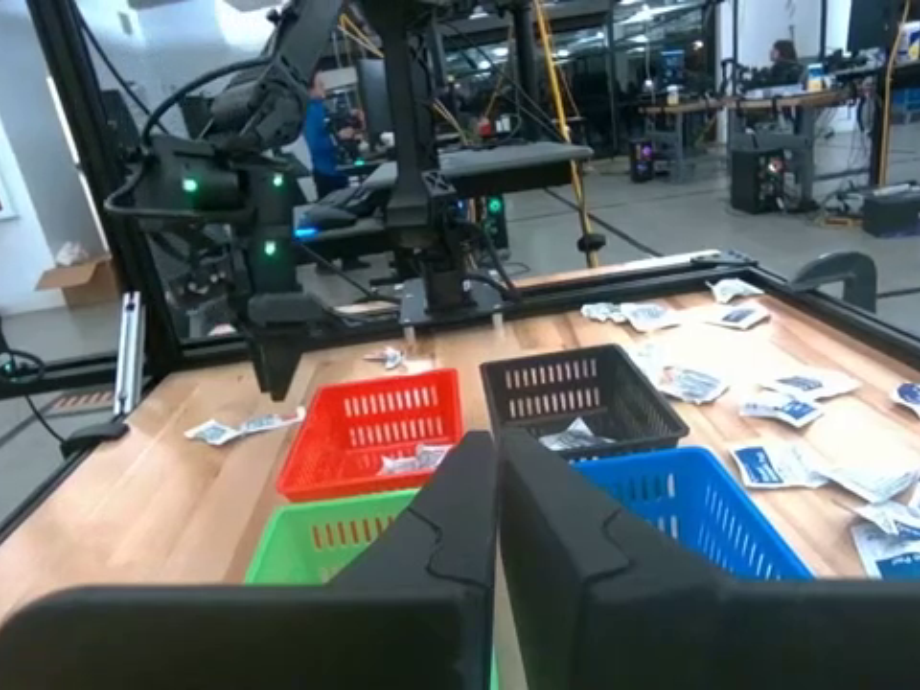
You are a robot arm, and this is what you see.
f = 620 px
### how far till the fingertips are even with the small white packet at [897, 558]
15.9 cm forward.

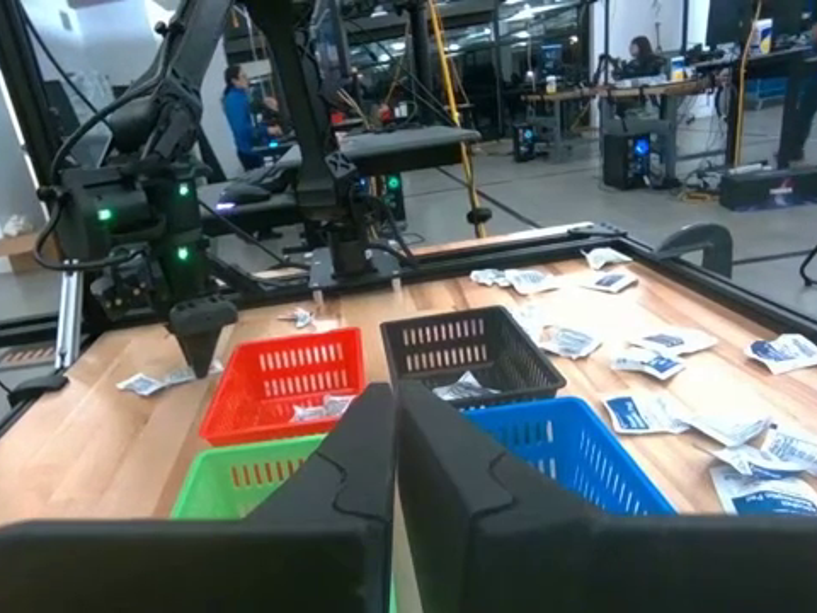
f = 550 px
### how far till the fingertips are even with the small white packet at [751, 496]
15.9 cm forward.

